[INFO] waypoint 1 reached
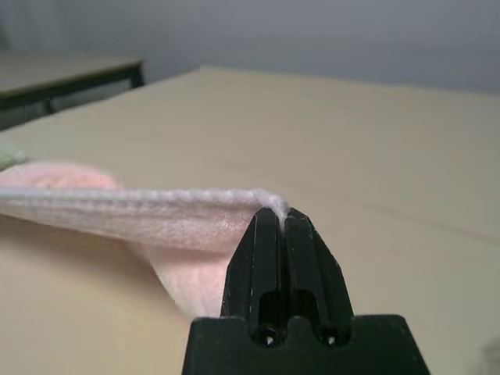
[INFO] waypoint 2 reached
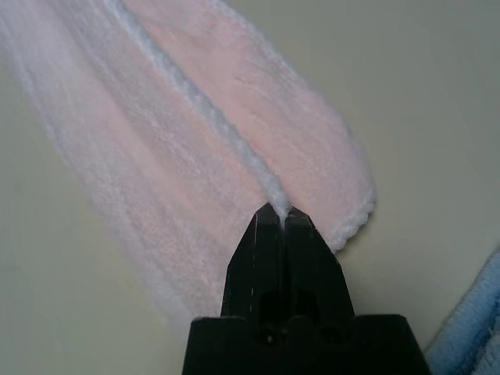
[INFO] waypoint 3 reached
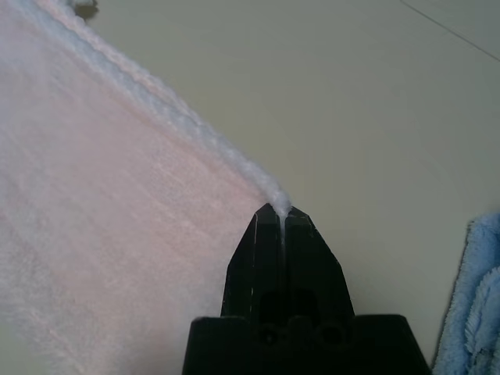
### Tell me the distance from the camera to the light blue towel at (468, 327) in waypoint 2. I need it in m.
0.144

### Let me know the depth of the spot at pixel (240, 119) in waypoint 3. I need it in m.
0.199

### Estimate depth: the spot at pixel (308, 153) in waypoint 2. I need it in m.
0.187

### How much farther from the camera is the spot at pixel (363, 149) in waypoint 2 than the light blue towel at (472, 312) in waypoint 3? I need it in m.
0.047

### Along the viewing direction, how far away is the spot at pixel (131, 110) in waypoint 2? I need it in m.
0.167

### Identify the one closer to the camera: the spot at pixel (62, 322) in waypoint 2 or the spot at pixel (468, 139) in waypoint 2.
spot at pixel (62, 322) in waypoint 2

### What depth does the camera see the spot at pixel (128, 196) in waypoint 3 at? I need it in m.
0.148

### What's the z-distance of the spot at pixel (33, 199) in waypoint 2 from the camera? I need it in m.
0.169

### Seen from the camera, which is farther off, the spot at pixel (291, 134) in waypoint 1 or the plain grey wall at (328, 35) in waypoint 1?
plain grey wall at (328, 35) in waypoint 1

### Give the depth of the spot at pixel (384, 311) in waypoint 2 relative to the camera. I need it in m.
0.155

